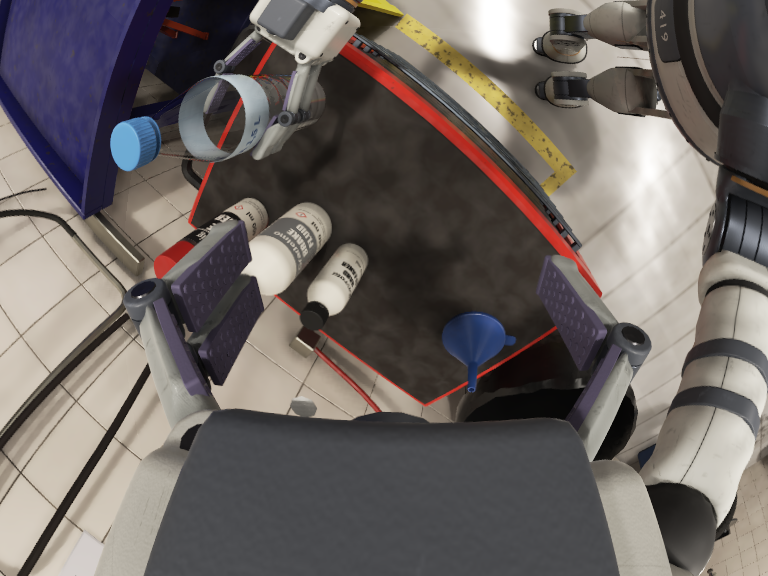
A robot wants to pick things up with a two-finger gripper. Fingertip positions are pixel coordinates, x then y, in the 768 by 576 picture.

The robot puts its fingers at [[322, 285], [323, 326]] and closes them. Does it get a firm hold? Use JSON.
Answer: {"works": true}

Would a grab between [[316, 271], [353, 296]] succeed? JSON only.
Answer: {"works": false, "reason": "misses"}

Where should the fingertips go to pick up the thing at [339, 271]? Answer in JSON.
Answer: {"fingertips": [[305, 291], [339, 314]]}

